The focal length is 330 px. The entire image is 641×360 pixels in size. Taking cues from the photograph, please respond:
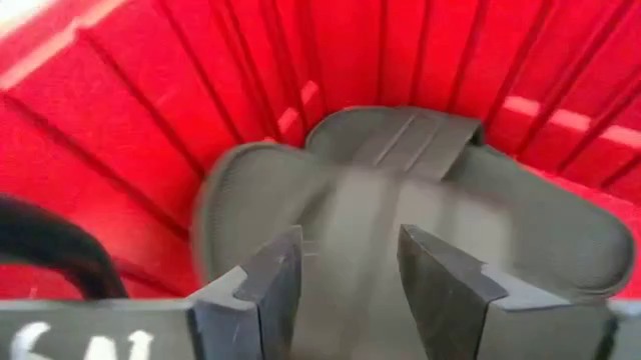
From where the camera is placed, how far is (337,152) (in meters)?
0.251

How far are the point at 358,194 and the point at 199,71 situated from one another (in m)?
0.097

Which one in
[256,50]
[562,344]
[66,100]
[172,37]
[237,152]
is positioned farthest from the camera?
[256,50]

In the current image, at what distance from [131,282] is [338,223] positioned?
4.56 inches

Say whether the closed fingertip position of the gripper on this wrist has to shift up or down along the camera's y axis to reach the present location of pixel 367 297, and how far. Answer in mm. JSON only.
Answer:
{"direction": "down", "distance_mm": 24}

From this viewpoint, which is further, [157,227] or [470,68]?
[470,68]

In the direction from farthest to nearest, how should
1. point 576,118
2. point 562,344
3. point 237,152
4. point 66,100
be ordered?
point 576,118, point 237,152, point 66,100, point 562,344

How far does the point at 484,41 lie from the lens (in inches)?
8.00

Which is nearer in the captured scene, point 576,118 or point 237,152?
point 237,152

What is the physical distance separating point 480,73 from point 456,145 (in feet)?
0.188

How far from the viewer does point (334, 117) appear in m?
0.270

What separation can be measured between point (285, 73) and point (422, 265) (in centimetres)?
17.9

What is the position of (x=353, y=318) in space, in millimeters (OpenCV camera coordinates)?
(11, 51, 121)

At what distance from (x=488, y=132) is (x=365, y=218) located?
17.8 cm

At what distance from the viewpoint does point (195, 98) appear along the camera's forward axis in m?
0.161

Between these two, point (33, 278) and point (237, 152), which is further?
point (237, 152)

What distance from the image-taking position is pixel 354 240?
13.2 centimetres

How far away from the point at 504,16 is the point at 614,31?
0.174ft

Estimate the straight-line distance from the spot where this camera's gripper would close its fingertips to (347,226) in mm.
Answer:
25

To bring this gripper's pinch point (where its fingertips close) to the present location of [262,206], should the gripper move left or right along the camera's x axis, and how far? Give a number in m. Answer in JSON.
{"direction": "left", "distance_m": 0.038}

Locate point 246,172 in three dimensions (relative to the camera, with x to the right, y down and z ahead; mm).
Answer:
(-37, -5, 161)

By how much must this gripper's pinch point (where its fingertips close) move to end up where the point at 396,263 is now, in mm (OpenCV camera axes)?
(18, 12, 16)

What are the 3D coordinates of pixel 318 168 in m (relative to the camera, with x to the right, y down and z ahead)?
(-0.002, -0.007, 0.155)

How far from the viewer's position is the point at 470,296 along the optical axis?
6.3 cm

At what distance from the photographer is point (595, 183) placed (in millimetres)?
244

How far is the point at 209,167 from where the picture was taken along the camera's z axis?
0.190m

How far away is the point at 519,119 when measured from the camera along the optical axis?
236 millimetres
